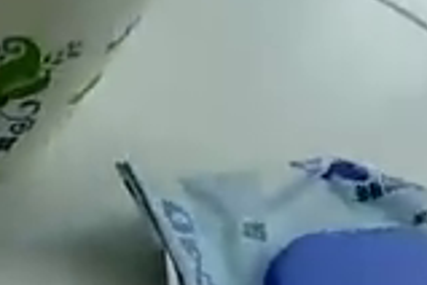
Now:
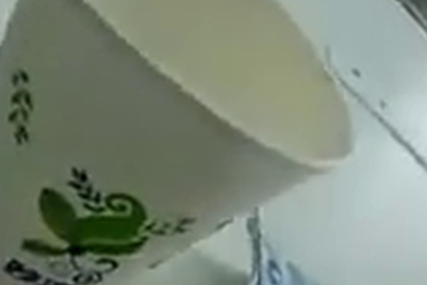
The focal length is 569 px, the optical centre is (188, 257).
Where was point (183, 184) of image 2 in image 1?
[53, 9]
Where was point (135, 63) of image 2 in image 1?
out of view
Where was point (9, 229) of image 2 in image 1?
out of view
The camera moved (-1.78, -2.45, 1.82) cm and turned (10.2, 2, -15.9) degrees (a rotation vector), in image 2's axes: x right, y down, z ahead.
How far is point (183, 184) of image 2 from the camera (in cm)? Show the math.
In image 1: (53, 9)
Lens distortion: too large to triangulate
Estimated depth ≈ 9.4 cm
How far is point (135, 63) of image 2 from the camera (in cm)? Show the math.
In image 1: out of view, so can't triangulate
Estimated depth ≈ 7.6 cm
